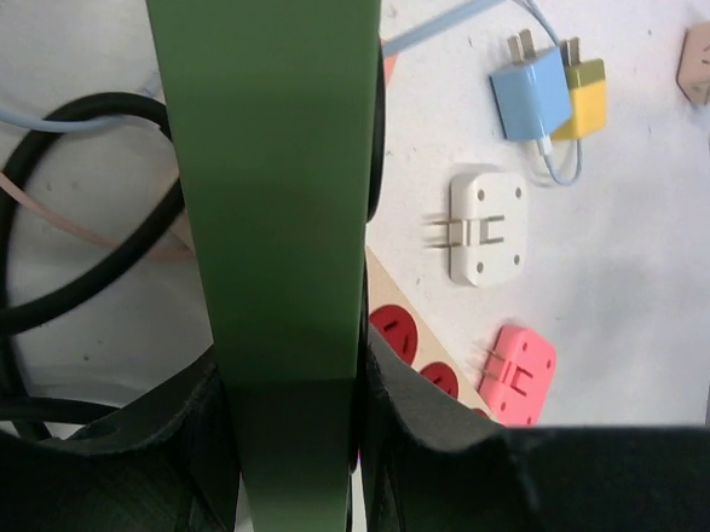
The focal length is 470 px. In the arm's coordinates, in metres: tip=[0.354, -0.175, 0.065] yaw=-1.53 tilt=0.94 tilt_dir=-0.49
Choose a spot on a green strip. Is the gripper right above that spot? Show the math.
Green strip: at (267, 39)
Spot straight below the gripper: (234, 301)
Offset right in the picture: about -0.049 m, ignoring height (the point only appears right of the landing spot because of the viewpoint)
Offset up in the picture: about 0.058 m
Picture right, in the arm's axes = (cos(yaw), sin(yaw)) = (cos(-1.53), sin(-1.53)) = (0.041, -0.999)
Picture up, in the arm's axes = (-sin(yaw), cos(yaw)) = (0.999, 0.041)
Move = offset right * picture right + offset up * picture up = -0.049 * (0.041, -0.999) + 0.058 * (0.999, 0.041) = (0.056, 0.051) m
Target = tip + move = (0.354, -0.175) + (0.056, 0.051) = (0.410, -0.124) m
Length of the move = sqrt(0.056^2 + 0.051^2) = 0.076 m
Lined up (within 0.02 m)? 0.076 >= 0.02, so no
